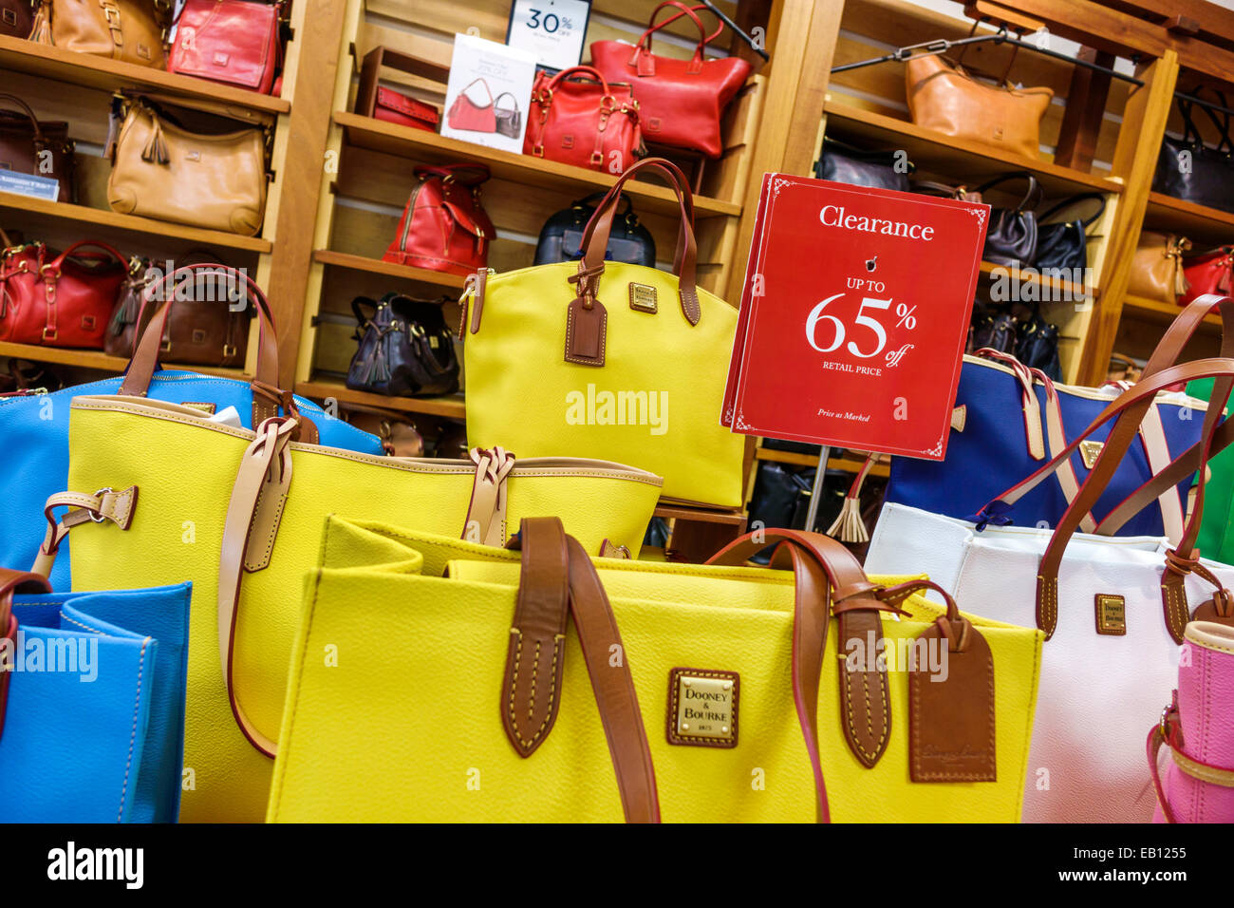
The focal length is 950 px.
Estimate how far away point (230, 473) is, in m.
0.822
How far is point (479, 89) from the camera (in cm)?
147.2
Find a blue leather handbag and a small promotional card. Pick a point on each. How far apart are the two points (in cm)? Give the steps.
Blue leather handbag: pixel (1029, 438), depth ≈ 100.4 cm
Small promotional card: pixel (854, 316), depth ≈ 93.9 cm
Offset in the image plane ≈ 23.4 cm
Depth offset = 100.4 − 93.9 = 6.5 cm
Distance = √(offset in the image plane² + depth offset²) = √(23.4² + 6.5²) = 24.3 cm
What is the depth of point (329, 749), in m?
0.580
